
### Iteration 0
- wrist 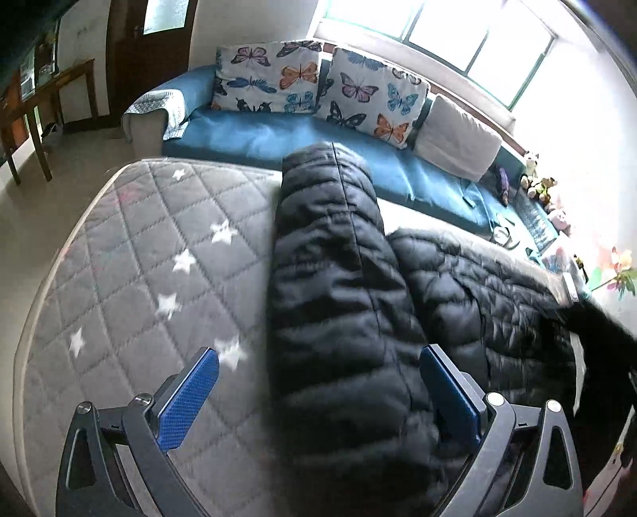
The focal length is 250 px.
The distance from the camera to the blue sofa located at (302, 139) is 1.23 m.
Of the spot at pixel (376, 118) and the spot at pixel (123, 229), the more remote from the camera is the spot at pixel (376, 118).

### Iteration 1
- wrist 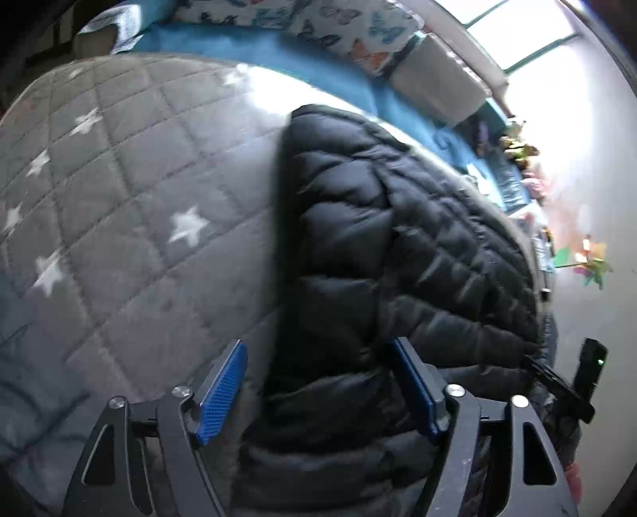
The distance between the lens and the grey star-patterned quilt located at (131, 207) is 0.13 m.
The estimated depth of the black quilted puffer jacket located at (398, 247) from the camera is 0.14 m.
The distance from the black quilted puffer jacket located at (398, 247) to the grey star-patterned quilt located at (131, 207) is 0.18 m.
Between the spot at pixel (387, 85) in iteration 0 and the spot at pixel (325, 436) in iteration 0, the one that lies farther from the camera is the spot at pixel (387, 85) in iteration 0.

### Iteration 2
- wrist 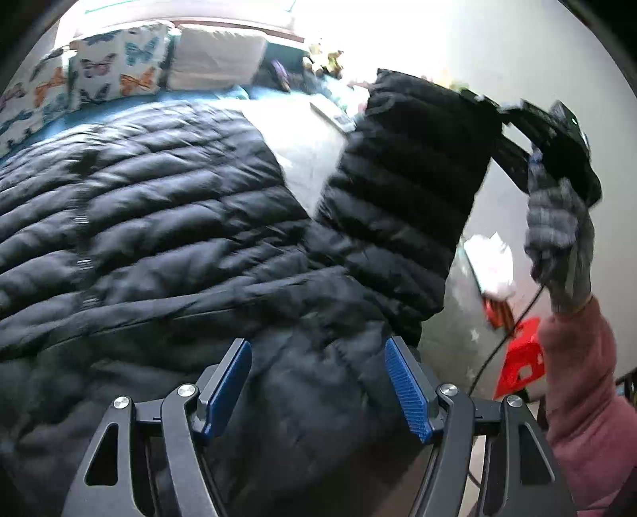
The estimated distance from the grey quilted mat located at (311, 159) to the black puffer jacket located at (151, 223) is 0.26 m.
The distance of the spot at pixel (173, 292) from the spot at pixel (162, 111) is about 0.27 m.
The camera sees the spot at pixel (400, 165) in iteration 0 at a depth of 1.37 m.
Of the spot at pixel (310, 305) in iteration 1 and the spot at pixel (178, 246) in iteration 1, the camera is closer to the spot at pixel (310, 305) in iteration 1.
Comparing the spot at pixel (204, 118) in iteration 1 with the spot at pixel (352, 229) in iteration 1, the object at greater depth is the spot at pixel (204, 118) in iteration 1.
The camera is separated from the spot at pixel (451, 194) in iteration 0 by 1.36 m.
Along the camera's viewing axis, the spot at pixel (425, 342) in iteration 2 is 0.27 m out.
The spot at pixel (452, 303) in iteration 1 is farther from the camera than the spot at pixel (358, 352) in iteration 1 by 0.03 m.
